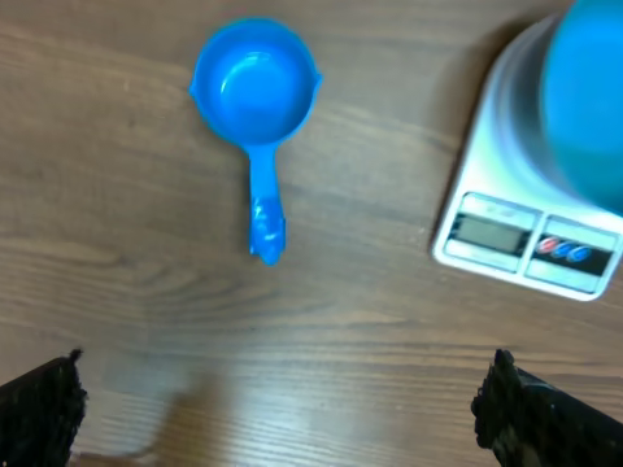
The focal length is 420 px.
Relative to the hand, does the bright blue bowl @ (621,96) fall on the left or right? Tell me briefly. Going by the photo, right.
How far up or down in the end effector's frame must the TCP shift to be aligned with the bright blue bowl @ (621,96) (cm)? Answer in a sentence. The gripper's vertical error to the bright blue bowl @ (621,96), expressed in its own frame, is 2.6 centimetres up.
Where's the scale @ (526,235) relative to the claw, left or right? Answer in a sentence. For the scale, it's right.
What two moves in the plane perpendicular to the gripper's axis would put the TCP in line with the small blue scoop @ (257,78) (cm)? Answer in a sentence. The gripper should go 2.6 centimetres to the left and 3.6 centimetres up.
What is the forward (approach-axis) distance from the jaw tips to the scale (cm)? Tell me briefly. Around 24.2 centimetres to go.
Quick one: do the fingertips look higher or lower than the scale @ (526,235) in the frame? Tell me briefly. The fingertips are lower in the frame.
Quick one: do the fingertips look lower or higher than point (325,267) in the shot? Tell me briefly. In the shot, the fingertips appear lower than point (325,267).
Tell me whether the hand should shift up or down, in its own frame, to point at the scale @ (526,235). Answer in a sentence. In the gripper frame, the vertical direction toward the scale @ (526,235) is down.
